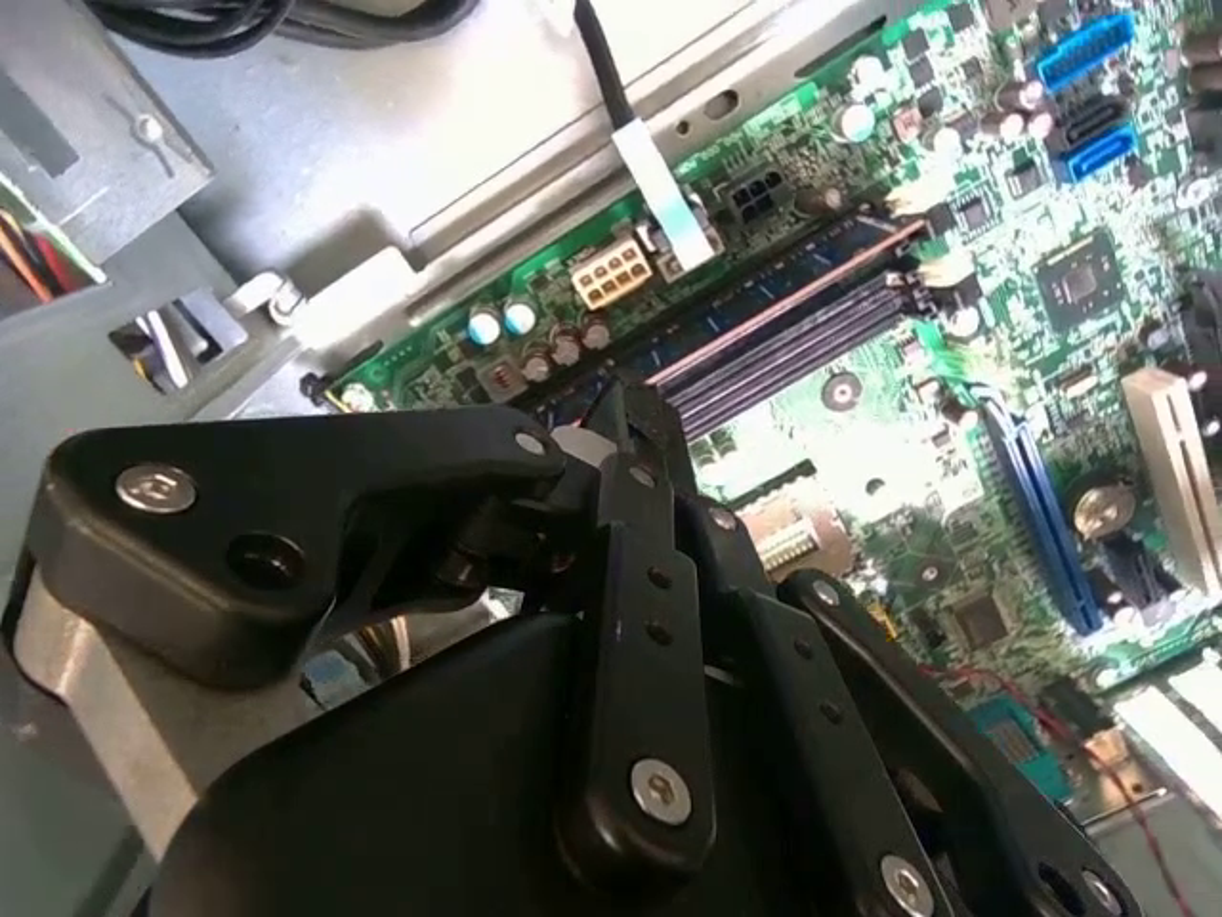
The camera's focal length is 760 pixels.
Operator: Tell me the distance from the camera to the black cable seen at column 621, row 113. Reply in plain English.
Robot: Approximately 0.174 m.
